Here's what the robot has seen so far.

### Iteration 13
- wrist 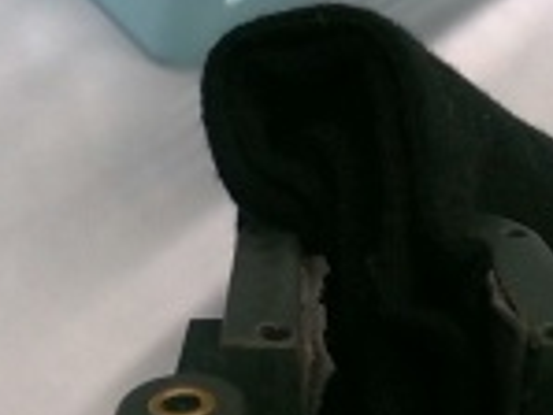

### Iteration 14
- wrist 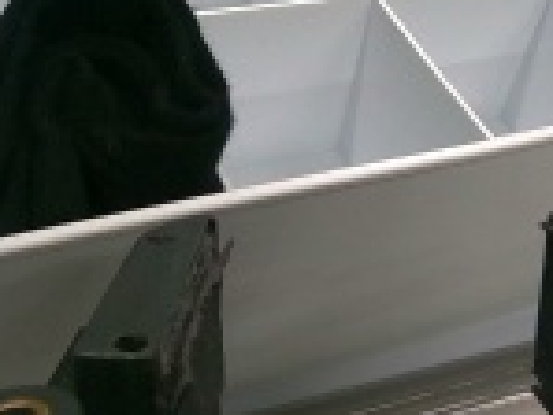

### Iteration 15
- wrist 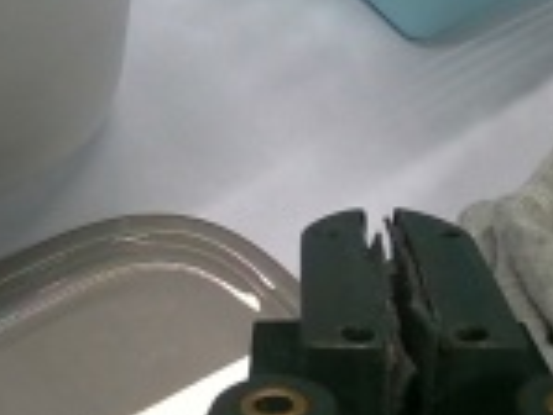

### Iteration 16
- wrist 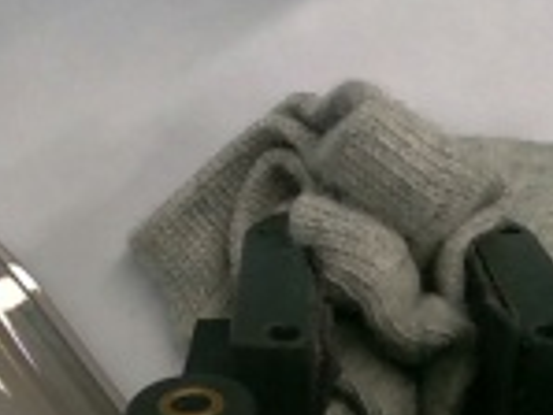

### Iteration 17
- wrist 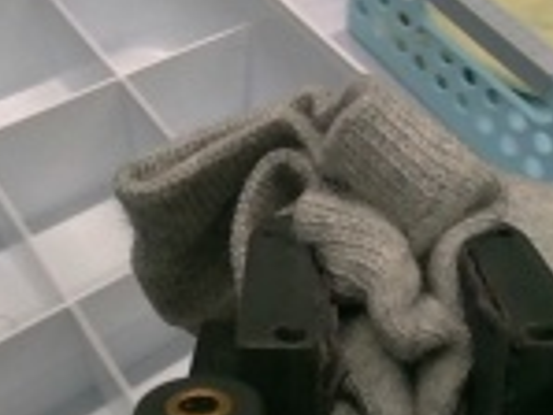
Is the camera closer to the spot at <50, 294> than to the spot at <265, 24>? yep
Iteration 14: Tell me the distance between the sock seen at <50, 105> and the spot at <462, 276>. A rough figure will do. 93 mm
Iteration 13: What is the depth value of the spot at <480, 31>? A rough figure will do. 207 mm
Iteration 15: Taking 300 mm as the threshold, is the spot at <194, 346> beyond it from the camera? nope
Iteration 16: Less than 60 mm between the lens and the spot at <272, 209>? nope
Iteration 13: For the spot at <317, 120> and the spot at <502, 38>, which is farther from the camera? the spot at <502, 38>
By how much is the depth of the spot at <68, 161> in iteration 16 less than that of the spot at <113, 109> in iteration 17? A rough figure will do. 190 mm
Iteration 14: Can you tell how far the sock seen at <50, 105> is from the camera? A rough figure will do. 152 mm
